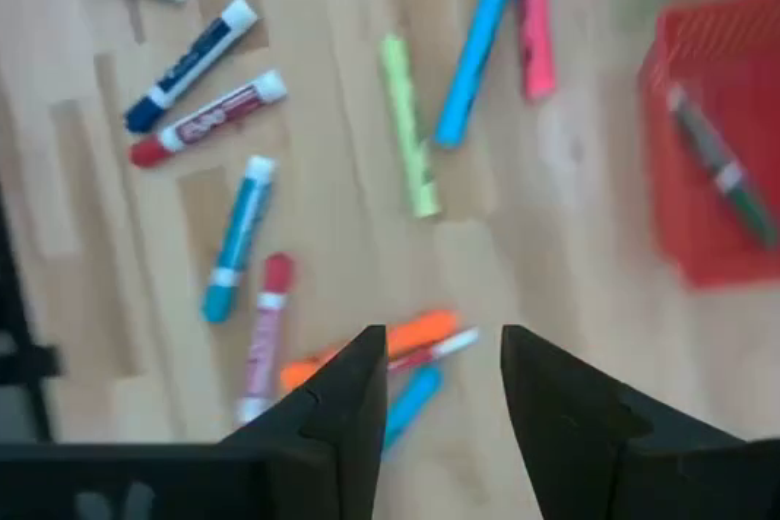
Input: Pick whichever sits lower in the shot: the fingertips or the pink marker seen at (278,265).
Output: In the shot, the fingertips appear lower than the pink marker seen at (278,265).
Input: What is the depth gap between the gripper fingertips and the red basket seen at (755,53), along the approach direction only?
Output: 22.6 cm forward.
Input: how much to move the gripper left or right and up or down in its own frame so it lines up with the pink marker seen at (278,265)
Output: It's 9.3 cm left and 6.1 cm down in the gripper's frame.
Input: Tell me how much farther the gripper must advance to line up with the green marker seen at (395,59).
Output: 23.7 cm in the pointing direction.
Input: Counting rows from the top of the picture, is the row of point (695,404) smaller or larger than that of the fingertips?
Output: The row number is larger for point (695,404).
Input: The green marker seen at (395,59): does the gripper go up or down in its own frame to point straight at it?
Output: Move up.
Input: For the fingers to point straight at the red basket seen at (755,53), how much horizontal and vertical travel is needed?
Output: It needs 21.3 cm right and 7.3 cm up.
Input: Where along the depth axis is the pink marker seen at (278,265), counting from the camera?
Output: I'd estimate 32.2 cm.
